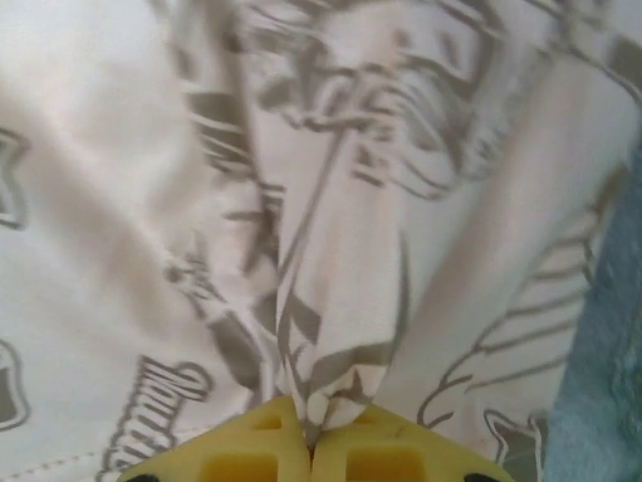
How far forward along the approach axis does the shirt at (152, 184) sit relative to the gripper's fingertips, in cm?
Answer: 3.5 cm ahead.
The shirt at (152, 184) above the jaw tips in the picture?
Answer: Yes.
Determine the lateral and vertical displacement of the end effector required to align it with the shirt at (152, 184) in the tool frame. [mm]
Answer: It's 35 mm left and 35 mm up in the gripper's frame.
